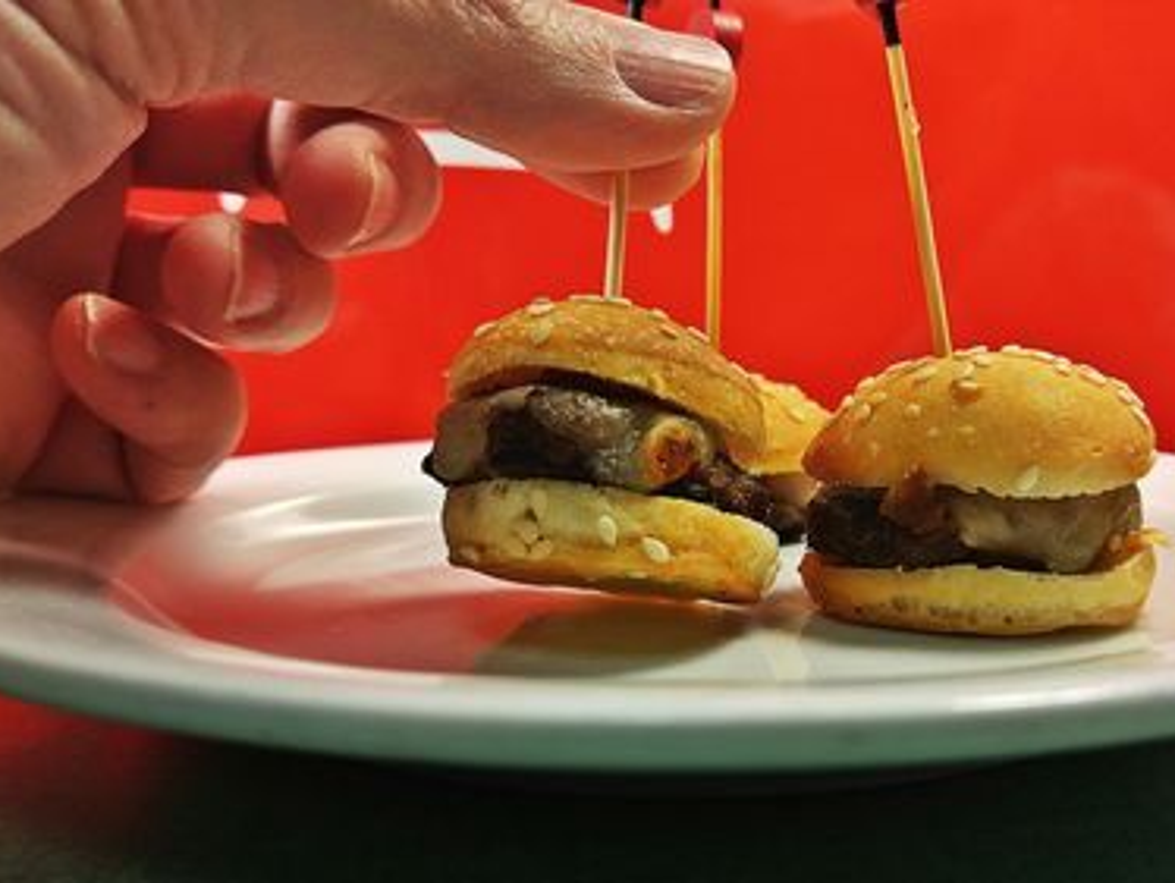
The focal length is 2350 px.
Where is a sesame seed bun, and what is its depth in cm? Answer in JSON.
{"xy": [988, 428], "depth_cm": 32.4}
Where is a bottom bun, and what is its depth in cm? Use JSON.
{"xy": [981, 595], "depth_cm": 32.0}
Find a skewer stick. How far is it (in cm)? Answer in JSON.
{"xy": [714, 240], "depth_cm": 39.3}
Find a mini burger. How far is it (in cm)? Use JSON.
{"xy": [604, 457], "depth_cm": 31.2}
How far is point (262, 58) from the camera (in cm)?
29.9
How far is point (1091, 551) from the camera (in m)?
0.33
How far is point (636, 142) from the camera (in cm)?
33.1
